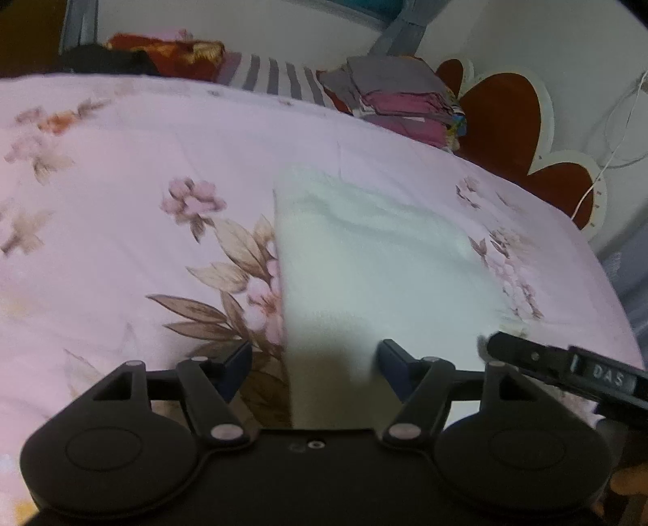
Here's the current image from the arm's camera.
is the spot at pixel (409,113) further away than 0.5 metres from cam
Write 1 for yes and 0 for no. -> 1
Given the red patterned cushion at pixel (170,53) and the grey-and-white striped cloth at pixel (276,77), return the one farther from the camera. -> The grey-and-white striped cloth.
